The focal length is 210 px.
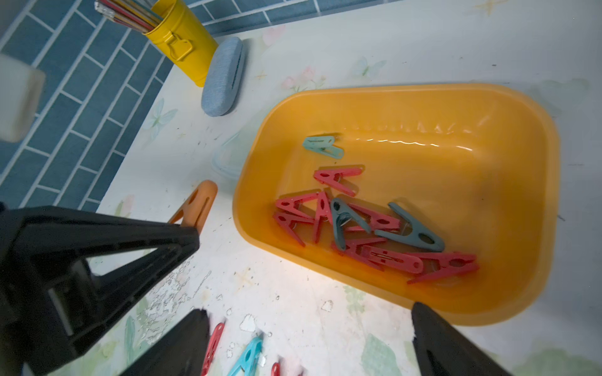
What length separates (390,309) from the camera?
0.198 meters

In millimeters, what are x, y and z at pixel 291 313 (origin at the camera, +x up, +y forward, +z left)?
(-122, 233, 14)

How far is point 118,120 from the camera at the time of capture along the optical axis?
1.783 feet

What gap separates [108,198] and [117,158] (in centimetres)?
13.5

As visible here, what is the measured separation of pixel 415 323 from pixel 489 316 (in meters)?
0.069

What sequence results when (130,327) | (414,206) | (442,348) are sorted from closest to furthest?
(442,348) < (414,206) < (130,327)

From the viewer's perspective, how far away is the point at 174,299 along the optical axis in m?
0.304

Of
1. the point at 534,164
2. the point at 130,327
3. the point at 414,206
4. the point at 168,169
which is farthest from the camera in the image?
the point at 168,169

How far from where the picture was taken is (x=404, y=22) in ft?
0.991

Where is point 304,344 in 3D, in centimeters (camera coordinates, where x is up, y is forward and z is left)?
(-14.3, 21.7, -0.1)

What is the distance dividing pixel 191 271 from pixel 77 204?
443 mm

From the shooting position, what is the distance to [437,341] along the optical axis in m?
0.075

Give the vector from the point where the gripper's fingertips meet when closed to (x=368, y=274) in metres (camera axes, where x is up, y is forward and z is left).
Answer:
(-0.019, 0.105, -0.060)

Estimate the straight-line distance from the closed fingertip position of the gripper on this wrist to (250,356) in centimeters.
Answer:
17.8

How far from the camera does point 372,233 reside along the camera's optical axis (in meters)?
0.220

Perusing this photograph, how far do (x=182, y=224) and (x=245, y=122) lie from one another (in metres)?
0.260

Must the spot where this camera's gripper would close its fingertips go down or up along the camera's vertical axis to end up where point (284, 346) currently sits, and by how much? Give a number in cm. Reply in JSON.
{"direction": "down", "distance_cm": 9.9}

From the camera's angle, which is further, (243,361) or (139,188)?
(139,188)

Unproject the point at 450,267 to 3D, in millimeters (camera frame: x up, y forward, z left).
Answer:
(-57, 179, -124)

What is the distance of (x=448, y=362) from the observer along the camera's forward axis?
6.9 cm

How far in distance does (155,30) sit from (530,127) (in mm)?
508

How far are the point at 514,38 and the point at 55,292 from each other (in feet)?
1.384

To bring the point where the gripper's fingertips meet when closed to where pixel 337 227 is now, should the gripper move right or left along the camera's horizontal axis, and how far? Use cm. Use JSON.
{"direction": "right", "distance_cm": 3.5}

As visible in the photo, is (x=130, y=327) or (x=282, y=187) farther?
(x=130, y=327)

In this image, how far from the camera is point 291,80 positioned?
356mm

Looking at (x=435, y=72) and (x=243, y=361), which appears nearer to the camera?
(x=243, y=361)

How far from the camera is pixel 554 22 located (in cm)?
22.3
